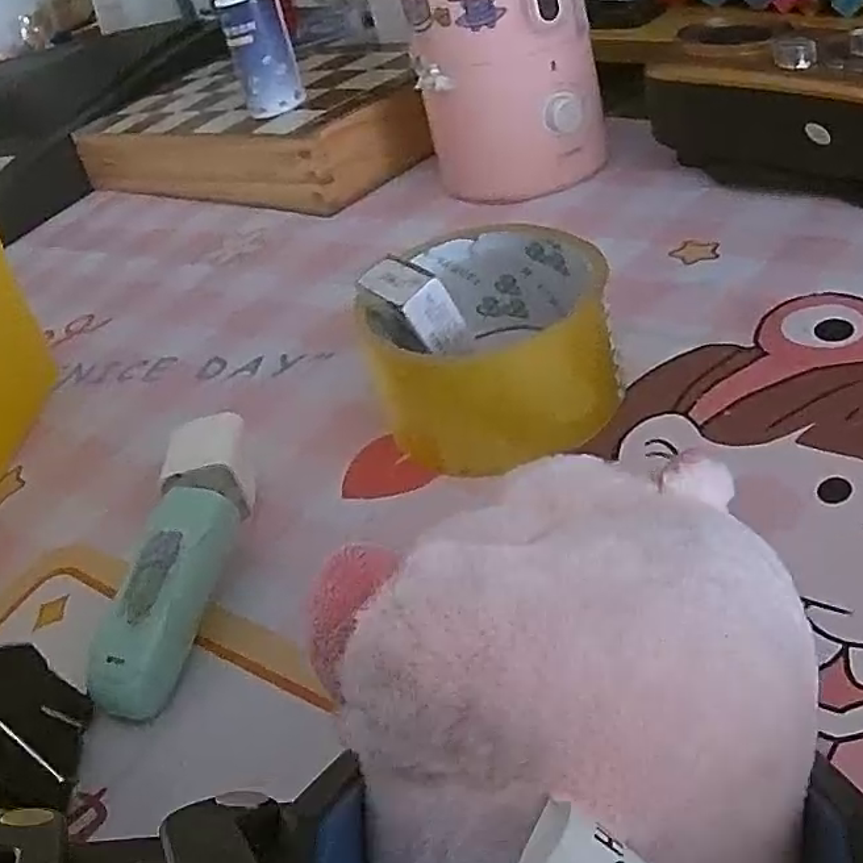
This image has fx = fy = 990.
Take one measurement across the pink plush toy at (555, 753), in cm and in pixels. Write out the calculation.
Actual size ≈ 5.5 cm
Edges: (365, 798), (818, 691)
Apparent size = √((818 - 365)² + (798 - 691)²) = 465 px
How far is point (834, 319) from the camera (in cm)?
33.6
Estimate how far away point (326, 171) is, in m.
0.470
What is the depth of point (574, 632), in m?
0.105
